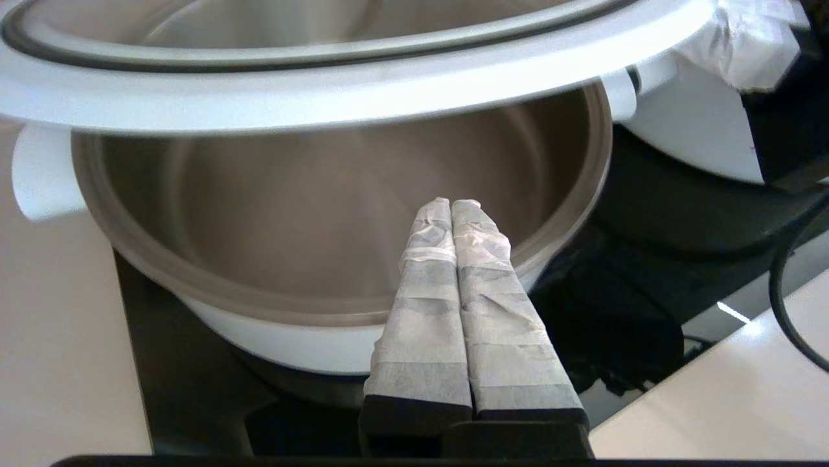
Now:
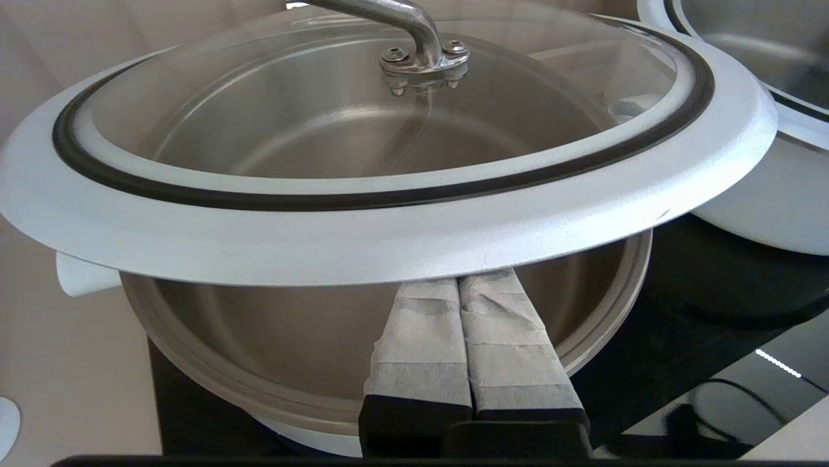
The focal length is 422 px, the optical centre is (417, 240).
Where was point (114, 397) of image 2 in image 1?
[86, 323]
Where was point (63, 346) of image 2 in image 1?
[29, 276]
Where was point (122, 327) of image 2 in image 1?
[91, 258]
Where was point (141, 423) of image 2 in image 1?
[114, 345]
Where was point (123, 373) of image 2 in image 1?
[94, 300]
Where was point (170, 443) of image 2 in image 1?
[144, 362]
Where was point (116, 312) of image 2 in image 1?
[83, 245]
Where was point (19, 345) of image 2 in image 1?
out of view
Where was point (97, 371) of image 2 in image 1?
[67, 300]
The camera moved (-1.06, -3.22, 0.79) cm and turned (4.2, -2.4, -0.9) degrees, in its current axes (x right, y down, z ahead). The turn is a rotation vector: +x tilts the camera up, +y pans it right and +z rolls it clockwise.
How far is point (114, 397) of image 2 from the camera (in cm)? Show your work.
In image 1: (86, 323)
Lens distortion: small
Without the rotation = (86, 323) rotated by (-4.2, 2.4, 0.9) degrees = (107, 347)
Shift in y = 347 - 397 = -50 px
Pixels from centre = 347 - 240 = 107 px
Depth = (focal length * move down - pixels from centre * move ahead) / shift = (422 * (-3.22) - 107 * 0.79) / (-50) = (-1358.84 - 84.53) / (-50) = -1443.37 / (-50) = 28.9 cm
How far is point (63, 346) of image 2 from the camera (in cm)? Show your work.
In image 1: (29, 276)
Lens distortion: small
Without the rotation = (29, 276) rotated by (-4.2, 2.4, 0.9) degrees = (57, 300)
Shift in y = 300 - 346 = -46 px
Pixels from centre = 300 - 240 = 60 px
Depth = (focal length * move down - pixels from centre * move ahead) / shift = (422 * (-3.22) - 60 * 0.79) / (-46) = (-1358.84 - 47.4) / (-46) = -1406.24 / (-46) = 30.6 cm
